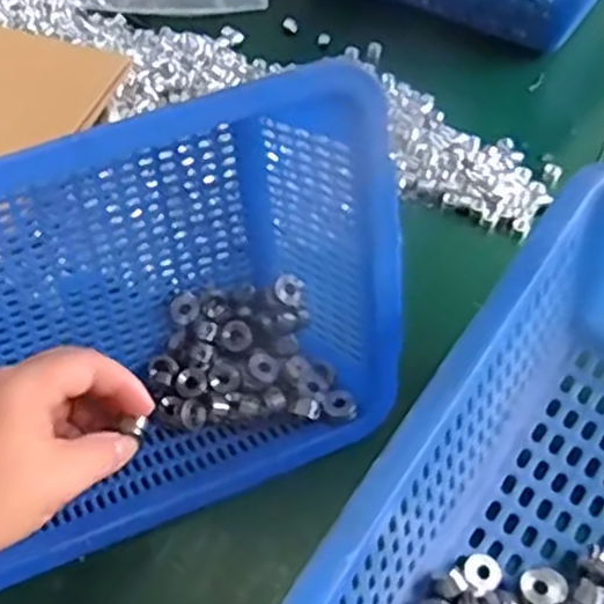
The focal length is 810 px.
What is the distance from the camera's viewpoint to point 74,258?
46.9cm

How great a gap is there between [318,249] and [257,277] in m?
0.053

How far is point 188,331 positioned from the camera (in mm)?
512

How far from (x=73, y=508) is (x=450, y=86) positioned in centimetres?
57.0

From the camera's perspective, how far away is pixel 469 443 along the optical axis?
1.427ft

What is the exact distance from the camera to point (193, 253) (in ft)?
1.647

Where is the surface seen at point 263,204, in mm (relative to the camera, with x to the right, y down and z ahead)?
(-25, -58, 494)

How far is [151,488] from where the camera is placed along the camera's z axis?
464 millimetres

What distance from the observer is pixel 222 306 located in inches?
20.40

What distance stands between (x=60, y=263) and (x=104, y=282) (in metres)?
0.031

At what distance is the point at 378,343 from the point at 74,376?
7.31 inches

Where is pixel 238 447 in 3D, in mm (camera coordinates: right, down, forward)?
(-39, 89, 488)

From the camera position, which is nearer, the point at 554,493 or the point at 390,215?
the point at 390,215

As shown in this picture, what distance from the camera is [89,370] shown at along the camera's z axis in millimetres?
379

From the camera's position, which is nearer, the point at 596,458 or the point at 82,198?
the point at 82,198

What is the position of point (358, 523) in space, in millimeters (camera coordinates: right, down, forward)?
(24, 96, 353)

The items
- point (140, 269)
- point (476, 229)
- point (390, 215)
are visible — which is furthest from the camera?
point (476, 229)

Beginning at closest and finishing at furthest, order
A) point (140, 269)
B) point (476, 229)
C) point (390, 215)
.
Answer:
point (390, 215), point (140, 269), point (476, 229)

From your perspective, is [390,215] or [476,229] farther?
[476,229]

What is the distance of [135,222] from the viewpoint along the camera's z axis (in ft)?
1.564

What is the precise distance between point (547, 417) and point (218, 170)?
248 mm

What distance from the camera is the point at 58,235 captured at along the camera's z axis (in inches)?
18.03

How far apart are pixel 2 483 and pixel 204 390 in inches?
6.96
